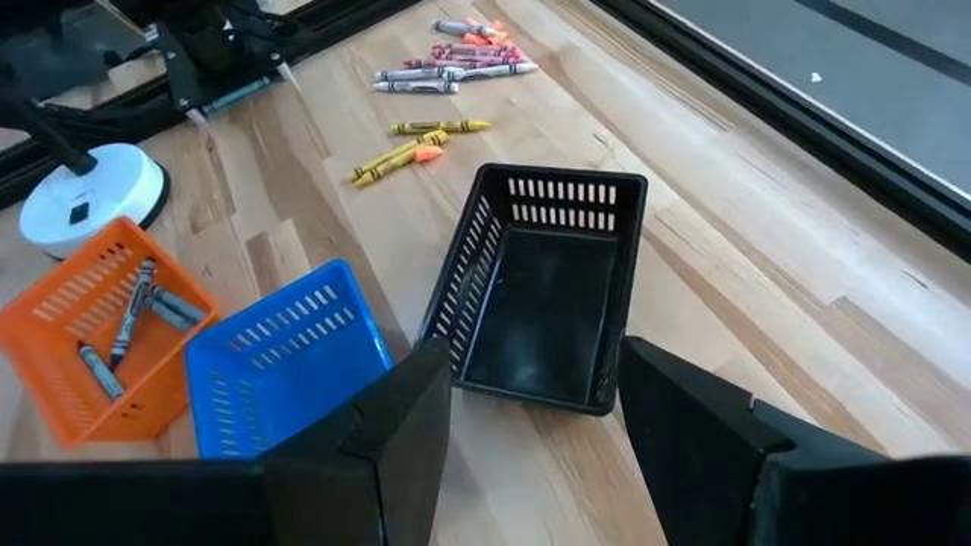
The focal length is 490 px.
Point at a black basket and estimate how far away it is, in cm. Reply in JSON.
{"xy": [531, 298], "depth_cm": 33.8}
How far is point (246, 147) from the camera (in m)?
0.487
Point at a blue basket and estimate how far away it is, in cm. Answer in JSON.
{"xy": [281, 363], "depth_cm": 34.6}
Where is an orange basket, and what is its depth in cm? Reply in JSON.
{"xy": [69, 311], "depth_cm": 37.6}
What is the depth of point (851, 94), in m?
1.455
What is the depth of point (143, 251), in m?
0.393
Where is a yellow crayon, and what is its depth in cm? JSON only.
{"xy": [466, 126], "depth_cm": 43.6}
